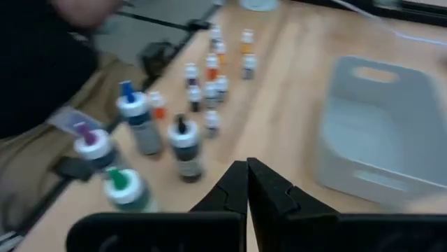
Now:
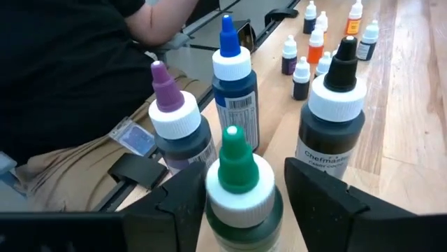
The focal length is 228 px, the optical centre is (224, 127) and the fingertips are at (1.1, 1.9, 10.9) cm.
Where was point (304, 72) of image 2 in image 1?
[197, 95]
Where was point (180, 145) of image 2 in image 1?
[96, 161]
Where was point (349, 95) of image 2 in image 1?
[186, 136]
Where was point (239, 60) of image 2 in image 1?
[137, 106]
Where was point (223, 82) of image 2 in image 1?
[127, 117]
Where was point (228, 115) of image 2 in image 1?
[134, 134]
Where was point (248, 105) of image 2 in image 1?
[145, 128]
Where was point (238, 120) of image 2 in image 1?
[140, 136]
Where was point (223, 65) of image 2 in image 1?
[126, 108]
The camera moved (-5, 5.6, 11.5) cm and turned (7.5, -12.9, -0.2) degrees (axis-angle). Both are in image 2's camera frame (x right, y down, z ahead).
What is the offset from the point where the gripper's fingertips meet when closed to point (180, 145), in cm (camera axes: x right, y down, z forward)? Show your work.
Match in image 1: (96, 161)
Lens distortion: small
With the camera's turn undone = (96, 161) rotated by (-7.5, 12.9, 0.2) degrees = (154, 187)
Parallax in y = 187 - 145 = 42 px
Pixels from centre = 187 - 127 = 60 px
Depth = (focal length × move down - pixels from centre × move ahead) / parallax = (228 × 5.6 - 60 × 11.5) / 42 = (1276.8 - 690) / 42 = 586.8 / 42 = 14.0 cm
Right of the camera = (x - centre x) × depth / focal length = (180 - 224) × 14.0 / 228 = -2.7 cm
Down from the camera = (y - centre y) × depth / focal length = (145 - 127) × 14.0 / 228 = 1.1 cm
Offset = (right, down, depth) - fingertips = (-2.7, 1.1, 14.0) - (1.1, 1.9, 10.9) = (-3.8, -0.8, 3.1) cm
If I closed now, would that point be between the fingertips? no
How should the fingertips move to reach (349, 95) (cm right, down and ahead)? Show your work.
Match in image 1: (186, 136)
Lens distortion: small
With the camera's turn undone = (186, 136) rotated by (-7.5, 12.9, 0.2) degrees = (238, 166)
Parallax in x = 238 - 349 = -111 px
Pixels from centre = 238 - 224 = 14 px
Depth = (focal length × move right - pixels from centre × move ahead) / parallax = (228 × (-5) - 14 × 11.5) / (-111) = (-1140 - 161) / (-111) = -1301 / (-111) = 11.7 cm
Right of the camera = (x - centre x) × depth / focal length = (349 - 224) × 11.7 / 228 = 6.4 cm
Down from the camera = (y - centre y) × depth / focal length = (95 - 127) × 11.7 / 228 = -1.6 cm
Offset = (right, down, depth) - fingertips = (6.4, -1.6, 11.7) - (1.1, 1.9, 10.9) = (5.3, -3.5, 0.8) cm
If I closed now, would that point be between the fingertips? no
